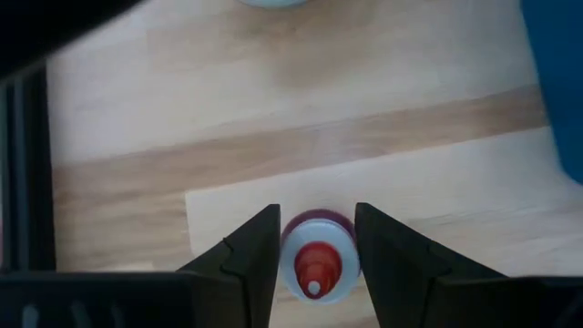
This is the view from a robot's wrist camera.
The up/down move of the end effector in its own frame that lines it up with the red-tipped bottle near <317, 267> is 10 millimetres down.
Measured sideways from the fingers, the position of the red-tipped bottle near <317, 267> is 2 millimetres left.
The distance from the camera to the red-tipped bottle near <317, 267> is 98 millimetres.
